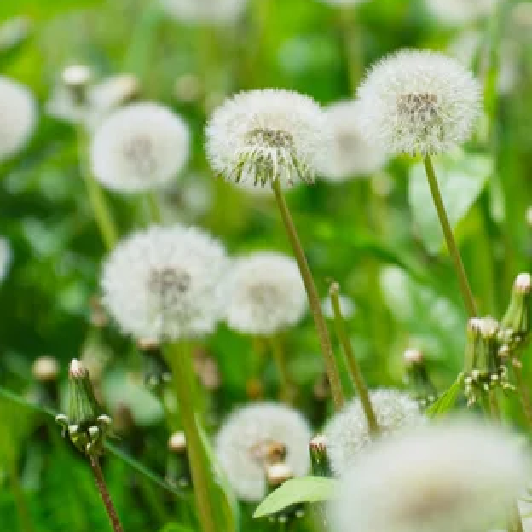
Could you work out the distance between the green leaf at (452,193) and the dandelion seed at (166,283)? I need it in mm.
138
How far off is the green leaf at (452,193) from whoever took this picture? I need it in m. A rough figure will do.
0.66
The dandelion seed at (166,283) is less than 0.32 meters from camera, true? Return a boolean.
False
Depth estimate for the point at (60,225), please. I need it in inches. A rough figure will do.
34
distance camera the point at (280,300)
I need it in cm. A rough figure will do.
63
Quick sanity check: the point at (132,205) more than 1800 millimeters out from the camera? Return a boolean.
False
